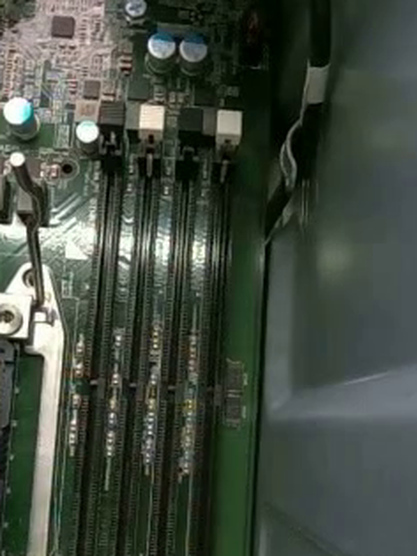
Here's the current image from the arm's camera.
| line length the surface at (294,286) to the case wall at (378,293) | 2.7 inches |
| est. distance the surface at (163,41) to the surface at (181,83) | 0.5 inches |
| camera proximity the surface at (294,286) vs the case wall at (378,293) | The case wall at (378,293) |
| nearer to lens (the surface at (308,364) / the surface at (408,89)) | The surface at (408,89) |
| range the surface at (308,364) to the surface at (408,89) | 2.4 inches |
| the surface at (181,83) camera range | 8.1 inches |
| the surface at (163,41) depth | 7.8 inches |
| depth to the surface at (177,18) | 8.2 inches |
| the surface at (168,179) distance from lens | 7.7 inches |
